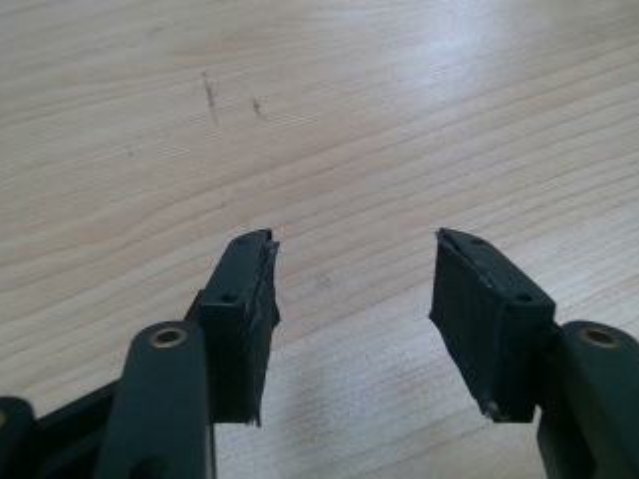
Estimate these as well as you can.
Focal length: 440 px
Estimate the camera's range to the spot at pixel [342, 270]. Looks like 0.162 m.
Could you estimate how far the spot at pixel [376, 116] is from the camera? Estimated at 0.204 m.
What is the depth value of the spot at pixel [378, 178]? The depth is 0.184 m.
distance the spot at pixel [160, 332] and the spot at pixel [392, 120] Just about 0.160 m.
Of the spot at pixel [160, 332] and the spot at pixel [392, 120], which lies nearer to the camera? That's the spot at pixel [160, 332].
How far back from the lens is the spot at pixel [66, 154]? 0.208 m from the camera.
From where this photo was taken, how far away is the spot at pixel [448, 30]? Approximately 0.234 m.
